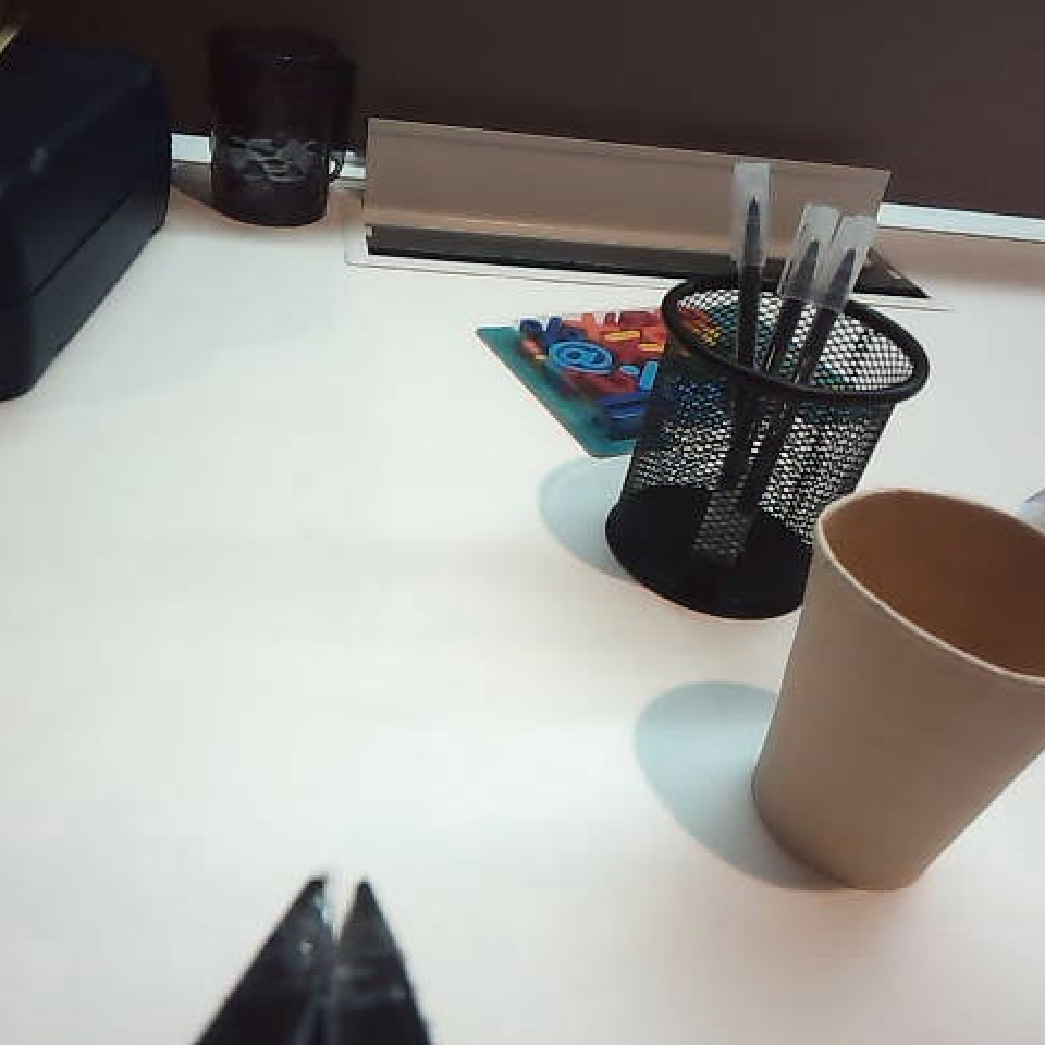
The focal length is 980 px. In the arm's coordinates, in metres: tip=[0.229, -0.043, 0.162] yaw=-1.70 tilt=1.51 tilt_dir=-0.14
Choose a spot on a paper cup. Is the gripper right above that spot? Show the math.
Paper cup: at (924, 686)
Where the gripper would land: below the image
Error right in the image ≈ 0.126 m
Error up in the image ≈ 0.113 m
Image right, in the arm's axes = (cos(yaw), sin(yaw)) = (cos(-1.70), sin(-1.70)) = (-0.129, -0.992)
Image up, in the arm's axes = (-sin(yaw), cos(yaw)) = (0.992, -0.129)
Move = error right × image right + error up × image up = 0.126 × (-0.129, -0.992) + 0.113 × (0.992, -0.129) = (0.096, -0.140) m
Goal = tip + move = (0.229, -0.043) + (0.096, -0.140) = (0.325, -0.183) m
Length of the move = √(0.096² + (-0.140)²) = 0.170 m
Lined up (within 0.02 m)? 0.170 ≥ 0.02, so no
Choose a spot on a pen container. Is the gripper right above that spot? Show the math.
Pen container: at (763, 447)
Where the gripper would land: below the image
Error right in the image ≈ 0.122 m
Error up in the image ≈ 0.231 m
Image right, in the arm's axes = (cos(yaw), sin(yaw)) = (cos(-1.70), sin(-1.70)) = (-0.129, -0.992)
Image up, in the arm's axes = (-sin(yaw), cos(yaw)) = (0.992, -0.129)
Move = error right × image right + error up × image up = 0.122 × (-0.129, -0.992) + 0.231 × (0.992, -0.129) = (0.213, -0.151) m
Goal = tip + move = (0.229, -0.043) + (0.213, -0.151) = (0.442, -0.194) m
Length of the move = √(0.213² + (-0.151)²) = 0.261 m
Lined up (within 0.02 m)? 0.261 ≥ 0.02, so no
